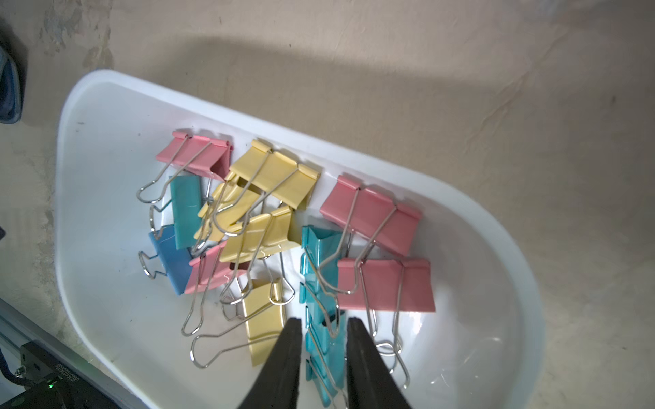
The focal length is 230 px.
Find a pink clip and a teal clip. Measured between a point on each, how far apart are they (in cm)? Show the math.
Pink clip: at (210, 165), depth ~ 15.8 cm
Teal clip: at (185, 185), depth ~ 17.2 cm
Gap in the image plane ~ 2.8 cm
Depth gap = 17.2 - 15.8 = 1.4 cm
Straight-line distance = sqrt(gap in the image plane**2 + depth gap**2) = sqrt(2.8**2 + 1.4**2) = 3.1 cm
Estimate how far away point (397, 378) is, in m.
0.15
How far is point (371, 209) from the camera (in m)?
0.13
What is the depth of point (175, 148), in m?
0.17
